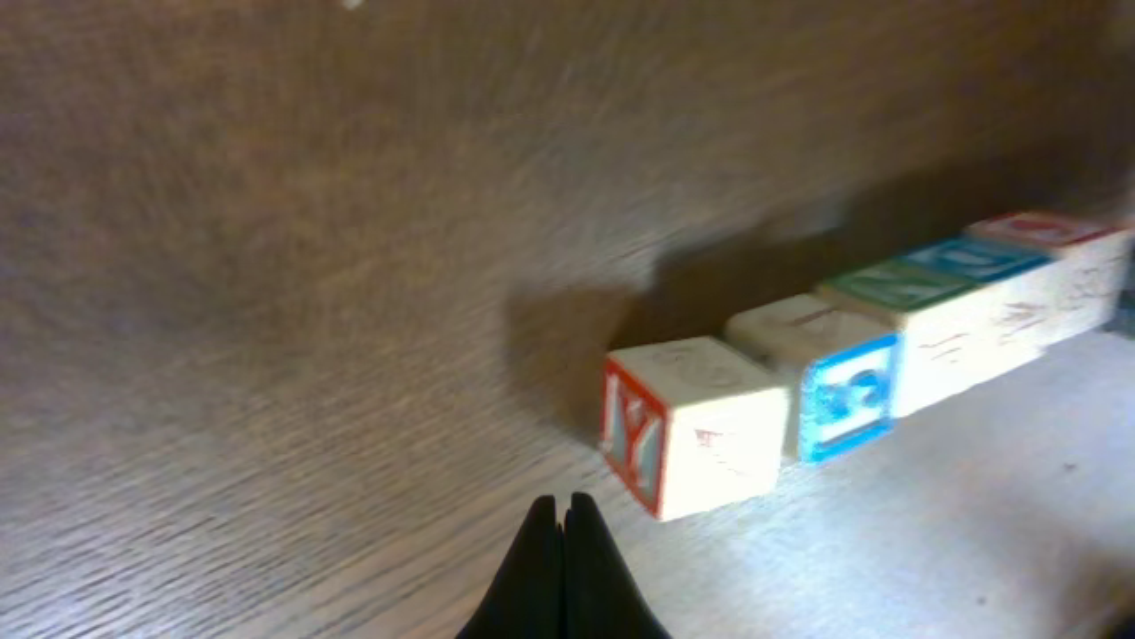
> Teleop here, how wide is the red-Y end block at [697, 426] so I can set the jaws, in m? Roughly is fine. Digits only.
0.05
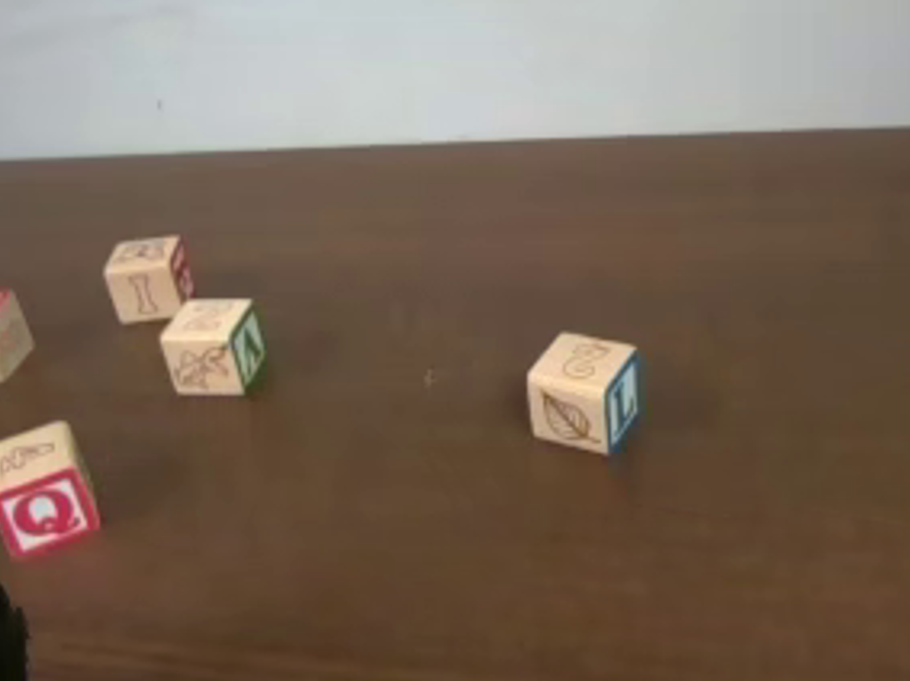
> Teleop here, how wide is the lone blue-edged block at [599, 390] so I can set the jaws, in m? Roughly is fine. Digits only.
0.04
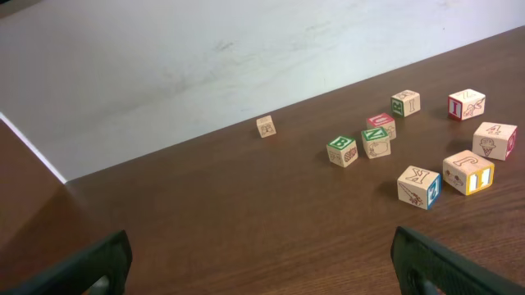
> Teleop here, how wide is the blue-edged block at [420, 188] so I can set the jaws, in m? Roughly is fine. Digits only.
0.04
